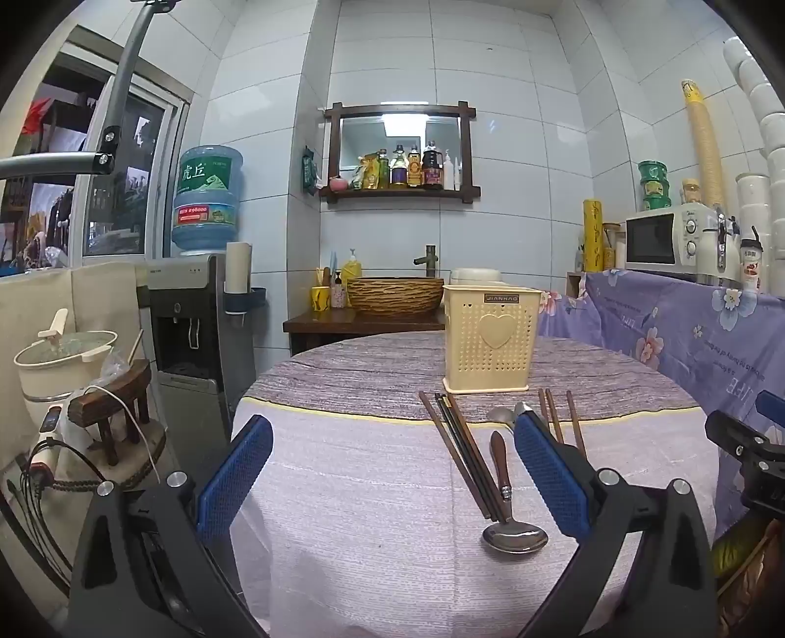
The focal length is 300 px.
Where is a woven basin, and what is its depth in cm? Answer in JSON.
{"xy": [380, 295], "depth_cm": 104.5}
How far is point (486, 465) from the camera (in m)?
0.262
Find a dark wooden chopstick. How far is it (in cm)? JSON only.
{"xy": [423, 397], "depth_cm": 41.6}
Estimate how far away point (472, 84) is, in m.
1.215
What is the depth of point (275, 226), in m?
1.042
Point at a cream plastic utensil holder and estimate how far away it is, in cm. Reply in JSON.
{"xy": [491, 322], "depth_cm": 40.9}
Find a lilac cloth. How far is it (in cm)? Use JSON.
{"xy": [633, 311], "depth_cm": 84.0}
